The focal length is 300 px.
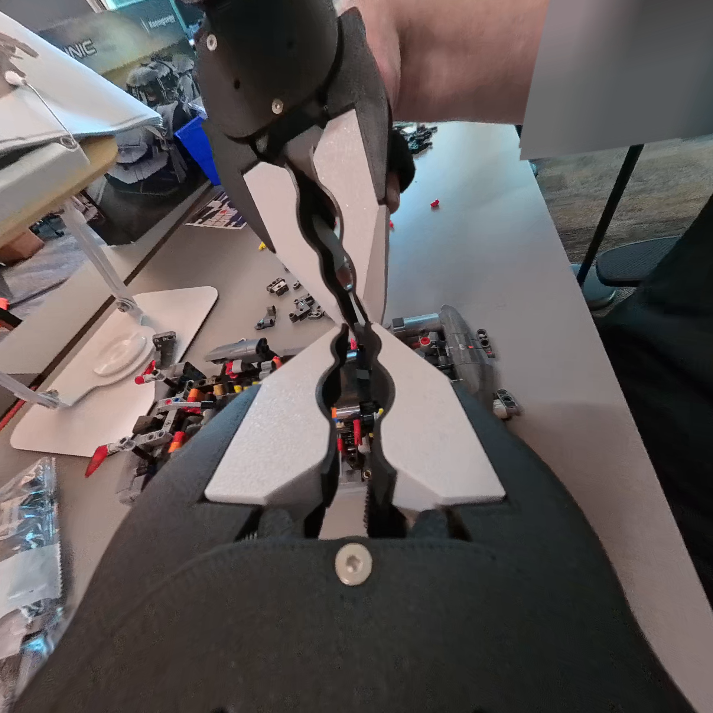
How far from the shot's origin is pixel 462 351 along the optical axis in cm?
18.4

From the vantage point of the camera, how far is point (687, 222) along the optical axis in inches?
48.89

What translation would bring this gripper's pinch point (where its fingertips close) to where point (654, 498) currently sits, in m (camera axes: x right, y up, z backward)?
(0.158, -0.091, -0.008)

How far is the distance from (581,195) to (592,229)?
30.0cm

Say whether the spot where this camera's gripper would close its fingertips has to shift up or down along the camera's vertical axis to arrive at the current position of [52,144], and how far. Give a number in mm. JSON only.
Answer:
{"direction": "up", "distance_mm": 158}

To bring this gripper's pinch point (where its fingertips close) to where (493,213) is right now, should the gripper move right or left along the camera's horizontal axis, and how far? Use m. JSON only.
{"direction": "right", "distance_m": 0.157}

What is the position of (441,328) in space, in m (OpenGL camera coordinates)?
(0.057, 0.019, -0.200)

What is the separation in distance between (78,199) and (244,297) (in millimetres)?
407

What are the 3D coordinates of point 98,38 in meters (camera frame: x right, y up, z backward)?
(-0.408, 0.504, -0.474)

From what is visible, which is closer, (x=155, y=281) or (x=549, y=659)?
(x=549, y=659)

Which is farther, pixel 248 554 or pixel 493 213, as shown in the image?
pixel 493 213

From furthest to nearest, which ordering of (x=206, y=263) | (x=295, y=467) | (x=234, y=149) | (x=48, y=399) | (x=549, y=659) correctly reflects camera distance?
(x=206, y=263) > (x=48, y=399) > (x=234, y=149) > (x=295, y=467) > (x=549, y=659)

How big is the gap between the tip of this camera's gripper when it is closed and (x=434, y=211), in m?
0.294

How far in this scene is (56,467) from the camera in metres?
0.276

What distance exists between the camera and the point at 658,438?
19.9 centimetres

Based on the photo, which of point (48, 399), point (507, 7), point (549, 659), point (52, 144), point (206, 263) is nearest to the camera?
point (549, 659)

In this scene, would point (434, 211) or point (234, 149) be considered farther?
point (434, 211)

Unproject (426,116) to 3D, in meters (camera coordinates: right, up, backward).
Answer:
(0.053, 0.180, -0.224)

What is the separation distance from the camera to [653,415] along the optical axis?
0.671 feet

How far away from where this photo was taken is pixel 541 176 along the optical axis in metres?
1.693

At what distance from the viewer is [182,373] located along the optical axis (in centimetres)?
26.6

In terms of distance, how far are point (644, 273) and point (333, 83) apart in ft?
1.587

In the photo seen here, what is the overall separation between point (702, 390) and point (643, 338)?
0.174ft

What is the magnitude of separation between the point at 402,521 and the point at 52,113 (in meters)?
0.425

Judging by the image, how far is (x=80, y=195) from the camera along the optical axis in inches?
19.56

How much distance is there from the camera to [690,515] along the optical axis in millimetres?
185

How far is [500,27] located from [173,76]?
679mm
